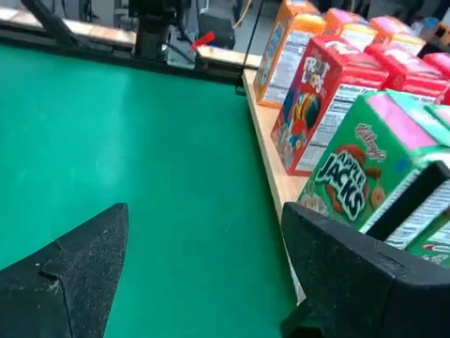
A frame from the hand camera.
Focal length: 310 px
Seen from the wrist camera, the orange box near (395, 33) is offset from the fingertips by 24 cm to the right.
